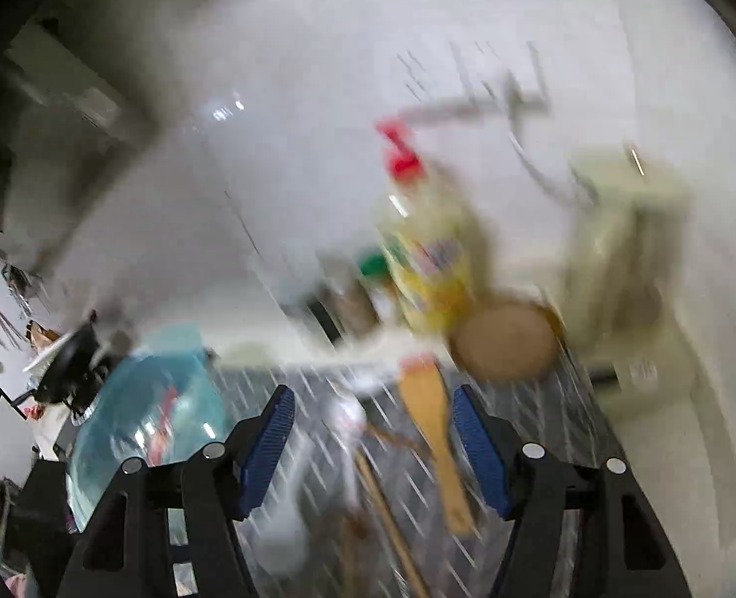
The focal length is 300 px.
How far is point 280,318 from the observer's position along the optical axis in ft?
1.777

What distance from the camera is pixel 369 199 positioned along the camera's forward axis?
15.26 inches

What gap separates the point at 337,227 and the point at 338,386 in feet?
0.720

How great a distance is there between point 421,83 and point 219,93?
0.872 feet

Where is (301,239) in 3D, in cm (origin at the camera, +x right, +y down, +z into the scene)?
(-10.1, -9.1, 44.5)

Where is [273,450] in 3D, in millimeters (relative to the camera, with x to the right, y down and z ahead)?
(-29, 45, 79)

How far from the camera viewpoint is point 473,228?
387 millimetres

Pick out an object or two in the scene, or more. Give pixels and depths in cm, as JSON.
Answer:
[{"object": "container", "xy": [153, 412], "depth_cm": 41.8}, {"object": "spatula", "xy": [432, 431], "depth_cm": 28.5}]

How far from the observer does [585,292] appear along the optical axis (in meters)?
0.192

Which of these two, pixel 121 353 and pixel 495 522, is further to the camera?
pixel 121 353

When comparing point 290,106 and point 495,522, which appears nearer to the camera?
point 495,522

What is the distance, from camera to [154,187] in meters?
0.411

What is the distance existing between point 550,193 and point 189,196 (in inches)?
21.37

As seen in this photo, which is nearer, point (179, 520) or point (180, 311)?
point (179, 520)

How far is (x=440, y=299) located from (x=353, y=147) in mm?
217

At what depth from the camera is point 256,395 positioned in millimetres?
407

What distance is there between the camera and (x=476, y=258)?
41.2cm

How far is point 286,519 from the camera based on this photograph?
252mm
